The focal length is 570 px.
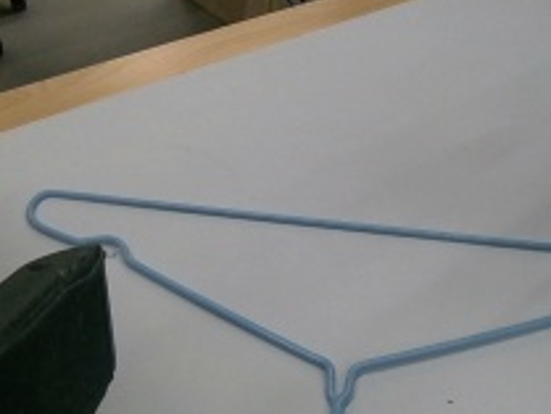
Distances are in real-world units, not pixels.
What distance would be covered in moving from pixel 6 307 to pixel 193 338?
0.215 metres

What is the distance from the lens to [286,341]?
276mm

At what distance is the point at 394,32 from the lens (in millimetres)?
536

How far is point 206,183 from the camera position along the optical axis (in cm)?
37.3

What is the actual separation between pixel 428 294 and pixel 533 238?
82 millimetres

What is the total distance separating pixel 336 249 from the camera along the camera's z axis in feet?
1.071

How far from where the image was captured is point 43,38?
1807mm

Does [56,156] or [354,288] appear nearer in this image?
[354,288]

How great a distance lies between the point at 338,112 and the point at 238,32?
191 mm

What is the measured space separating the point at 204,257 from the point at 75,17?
1.830 metres

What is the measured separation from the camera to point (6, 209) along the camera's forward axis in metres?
0.356

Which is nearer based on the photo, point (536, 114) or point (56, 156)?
point (56, 156)

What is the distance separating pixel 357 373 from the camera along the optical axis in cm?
26.4

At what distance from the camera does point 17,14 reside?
1.936 meters

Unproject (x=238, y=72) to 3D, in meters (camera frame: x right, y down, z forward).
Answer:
(-0.030, -0.111, 0.482)

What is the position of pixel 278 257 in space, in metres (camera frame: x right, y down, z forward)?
(0.002, 0.028, 0.322)

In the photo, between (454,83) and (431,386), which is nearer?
(431,386)
